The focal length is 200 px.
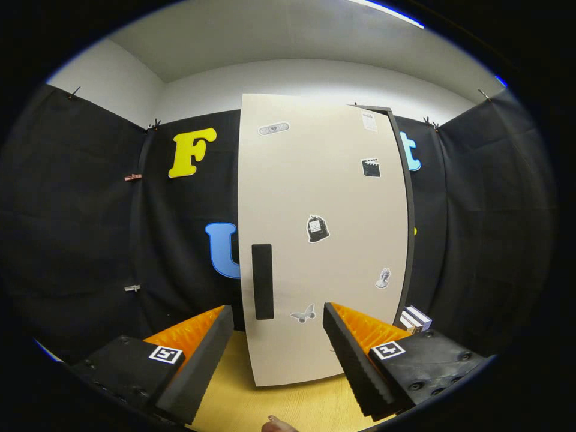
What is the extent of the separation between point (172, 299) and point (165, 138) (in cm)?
100.7

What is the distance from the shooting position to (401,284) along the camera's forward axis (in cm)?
33.3

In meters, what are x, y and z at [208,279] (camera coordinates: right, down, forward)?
(-0.357, 0.330, 0.793)

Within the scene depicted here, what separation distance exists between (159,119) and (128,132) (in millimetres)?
285

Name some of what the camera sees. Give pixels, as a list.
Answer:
- black vertical handle (263, 281)
- shoe cabinet (408, 240)

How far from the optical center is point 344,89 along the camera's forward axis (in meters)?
0.92

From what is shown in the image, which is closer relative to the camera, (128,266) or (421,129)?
(128,266)

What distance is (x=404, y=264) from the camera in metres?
0.33

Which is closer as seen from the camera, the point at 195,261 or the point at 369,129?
the point at 369,129

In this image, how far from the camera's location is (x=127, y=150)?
29.53 inches

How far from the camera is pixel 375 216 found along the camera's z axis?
12.95 inches

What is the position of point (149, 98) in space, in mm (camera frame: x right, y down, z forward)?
(-942, -971, 858)

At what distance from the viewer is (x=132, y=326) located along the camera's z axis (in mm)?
582

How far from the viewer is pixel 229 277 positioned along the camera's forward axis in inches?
30.82

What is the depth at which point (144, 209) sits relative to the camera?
81.7 centimetres

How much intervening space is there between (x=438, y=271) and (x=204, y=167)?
4.559 ft

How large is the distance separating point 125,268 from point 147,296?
206 mm

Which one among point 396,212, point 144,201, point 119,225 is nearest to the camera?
point 396,212
